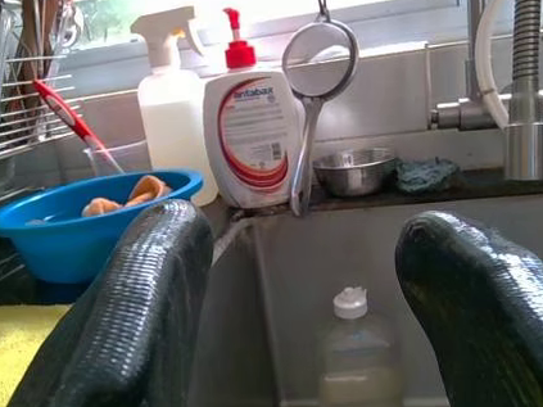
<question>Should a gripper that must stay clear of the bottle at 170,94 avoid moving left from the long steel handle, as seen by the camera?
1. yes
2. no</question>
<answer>1</answer>
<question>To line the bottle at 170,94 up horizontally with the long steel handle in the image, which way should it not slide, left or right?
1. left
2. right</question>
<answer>1</answer>
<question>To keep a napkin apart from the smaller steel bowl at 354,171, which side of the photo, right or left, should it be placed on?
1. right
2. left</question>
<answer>2</answer>
